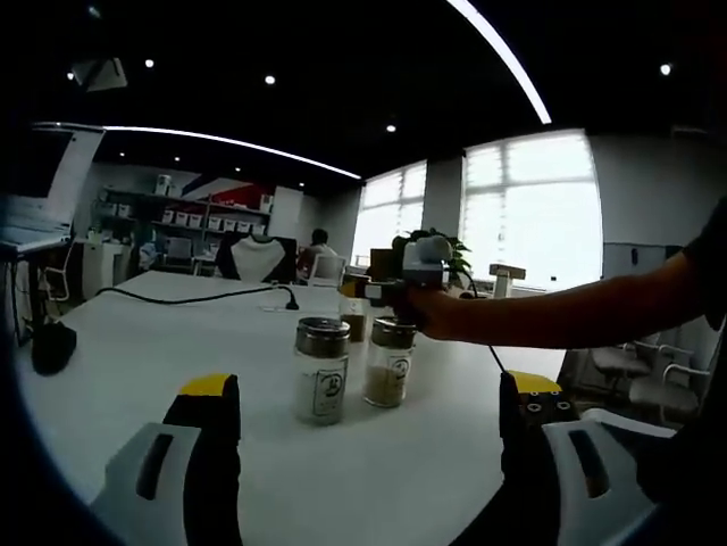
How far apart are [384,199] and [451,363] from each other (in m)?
3.977

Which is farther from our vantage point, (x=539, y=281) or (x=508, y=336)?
(x=539, y=281)

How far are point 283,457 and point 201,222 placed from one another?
201.76 inches

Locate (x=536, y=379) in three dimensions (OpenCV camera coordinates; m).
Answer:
(0.078, 0.050, 0.084)

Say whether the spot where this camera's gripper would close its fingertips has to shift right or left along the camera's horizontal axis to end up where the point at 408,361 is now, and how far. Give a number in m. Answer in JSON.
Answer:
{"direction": "right", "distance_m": 0.038}

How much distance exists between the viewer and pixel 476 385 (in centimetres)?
27.9

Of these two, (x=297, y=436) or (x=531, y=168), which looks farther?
(x=531, y=168)

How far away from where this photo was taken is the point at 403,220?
3642mm

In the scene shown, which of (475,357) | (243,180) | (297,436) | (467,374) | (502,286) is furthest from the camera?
(243,180)

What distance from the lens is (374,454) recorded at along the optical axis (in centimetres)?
14.1

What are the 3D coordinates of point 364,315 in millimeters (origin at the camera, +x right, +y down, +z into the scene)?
(-14, 79, 432)

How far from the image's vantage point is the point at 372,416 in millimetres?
196

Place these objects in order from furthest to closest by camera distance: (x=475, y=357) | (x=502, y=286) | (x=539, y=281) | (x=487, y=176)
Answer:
(x=487, y=176), (x=539, y=281), (x=502, y=286), (x=475, y=357)

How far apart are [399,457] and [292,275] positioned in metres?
1.178

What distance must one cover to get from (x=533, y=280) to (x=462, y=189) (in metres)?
1.436

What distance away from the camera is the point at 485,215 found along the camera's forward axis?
2.520 meters

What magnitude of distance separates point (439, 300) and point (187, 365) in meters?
0.340

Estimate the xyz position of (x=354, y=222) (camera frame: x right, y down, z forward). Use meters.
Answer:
(-0.328, -0.980, 4.646)

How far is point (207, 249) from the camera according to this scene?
380.8cm

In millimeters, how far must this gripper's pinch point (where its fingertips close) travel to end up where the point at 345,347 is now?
61

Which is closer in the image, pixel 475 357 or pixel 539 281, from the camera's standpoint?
pixel 475 357

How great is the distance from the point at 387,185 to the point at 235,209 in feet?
10.375

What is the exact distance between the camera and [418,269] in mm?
351

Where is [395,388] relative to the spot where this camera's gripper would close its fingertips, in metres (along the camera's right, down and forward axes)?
(0.026, 0.064, 0.091)

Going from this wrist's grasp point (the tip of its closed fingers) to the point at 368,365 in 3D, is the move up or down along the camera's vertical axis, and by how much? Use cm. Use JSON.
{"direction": "down", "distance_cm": 4.3}

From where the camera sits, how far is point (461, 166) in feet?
9.086

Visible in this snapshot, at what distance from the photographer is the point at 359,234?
453.9 centimetres
